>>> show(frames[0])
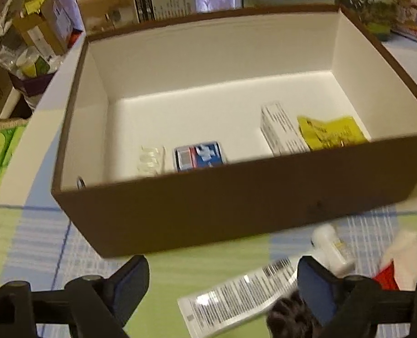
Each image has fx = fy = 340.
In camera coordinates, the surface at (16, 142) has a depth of 72 centimeters.
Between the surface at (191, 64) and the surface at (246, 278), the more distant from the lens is the surface at (191, 64).
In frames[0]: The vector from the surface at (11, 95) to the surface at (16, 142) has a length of 50 centimeters.
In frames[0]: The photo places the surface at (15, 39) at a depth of 94 centimeters.
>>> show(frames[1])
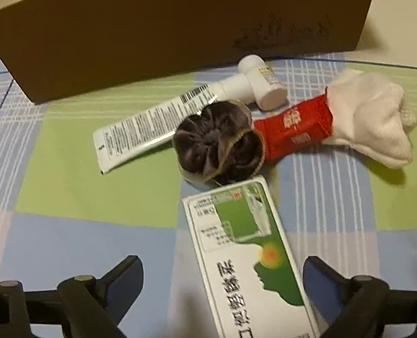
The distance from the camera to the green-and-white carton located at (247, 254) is 20 centimeters.
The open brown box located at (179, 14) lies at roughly 26 centimeters from the camera.
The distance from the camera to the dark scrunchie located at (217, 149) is 23 centimeters.
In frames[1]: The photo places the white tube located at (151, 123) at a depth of 28 centimeters.
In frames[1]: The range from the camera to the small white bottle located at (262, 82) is 27 centimeters.
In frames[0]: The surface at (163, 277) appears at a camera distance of 32 centimeters.
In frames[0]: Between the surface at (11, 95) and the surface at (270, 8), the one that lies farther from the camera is the surface at (11, 95).
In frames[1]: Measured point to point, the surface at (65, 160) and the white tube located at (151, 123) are 8 centimeters apart.
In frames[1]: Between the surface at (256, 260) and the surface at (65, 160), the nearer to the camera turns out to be the surface at (256, 260).
